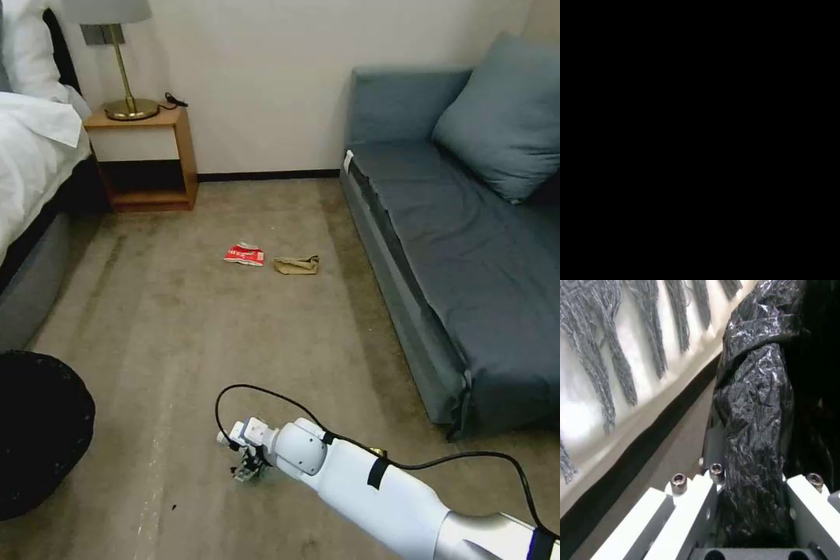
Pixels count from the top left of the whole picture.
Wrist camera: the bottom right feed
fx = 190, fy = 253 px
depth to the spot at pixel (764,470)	90 millimetres.
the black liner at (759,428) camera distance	96 millimetres.
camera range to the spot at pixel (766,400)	100 millimetres.
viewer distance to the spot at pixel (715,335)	342 millimetres.
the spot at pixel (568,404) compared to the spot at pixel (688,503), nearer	The spot at pixel (688,503).
